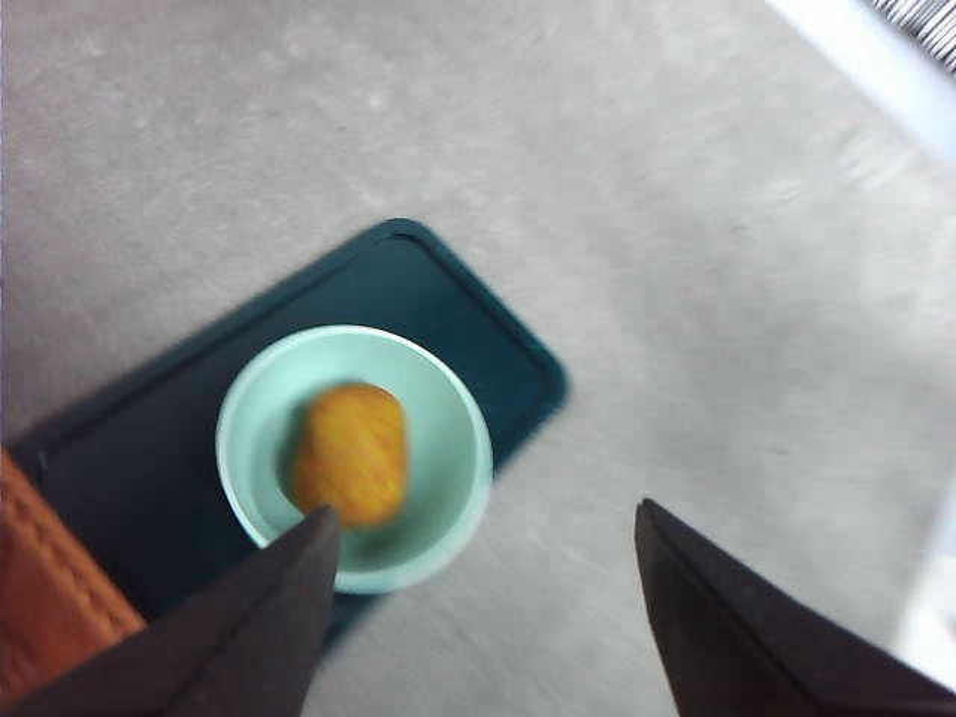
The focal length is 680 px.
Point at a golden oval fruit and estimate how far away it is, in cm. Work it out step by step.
Pixel: (351, 453)
Edge pixels: (350, 383), (350, 528)
Span in the image = 528 - 383 = 145 px
Physical span ≈ 7.2 cm
Distance = focal length · physical span / span in the image = 680 · 7.2 / 145 = 33.8 cm
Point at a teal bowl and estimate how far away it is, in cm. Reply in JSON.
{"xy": [436, 417], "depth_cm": 35.3}
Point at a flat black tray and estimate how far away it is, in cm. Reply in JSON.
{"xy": [435, 286], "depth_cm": 43.5}
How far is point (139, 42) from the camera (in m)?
0.442
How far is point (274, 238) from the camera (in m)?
0.411
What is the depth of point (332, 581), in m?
0.118
